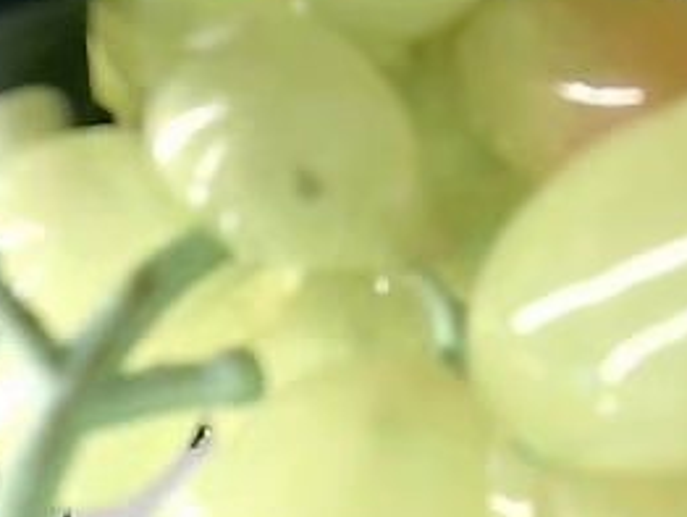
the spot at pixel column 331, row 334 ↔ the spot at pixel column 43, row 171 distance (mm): 31
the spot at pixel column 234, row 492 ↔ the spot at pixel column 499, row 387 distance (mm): 25
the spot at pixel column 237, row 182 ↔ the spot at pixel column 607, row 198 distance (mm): 32
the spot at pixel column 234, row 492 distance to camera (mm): 77
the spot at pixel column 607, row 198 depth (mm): 64
